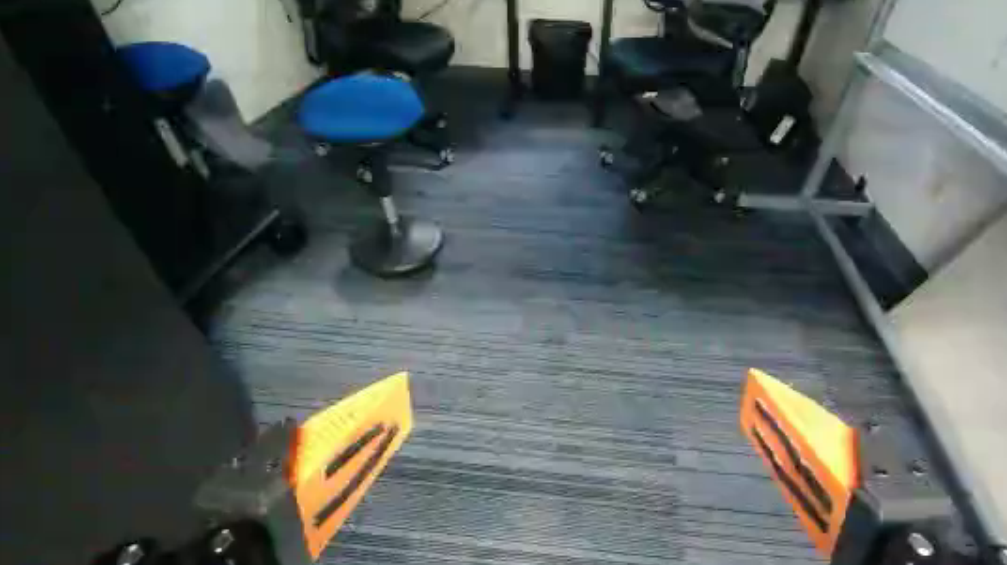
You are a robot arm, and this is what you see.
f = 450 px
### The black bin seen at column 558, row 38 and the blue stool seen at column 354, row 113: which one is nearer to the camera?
the blue stool

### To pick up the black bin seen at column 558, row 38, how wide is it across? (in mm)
310 millimetres

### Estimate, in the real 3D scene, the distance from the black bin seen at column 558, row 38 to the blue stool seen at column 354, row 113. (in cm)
173.2 centimetres

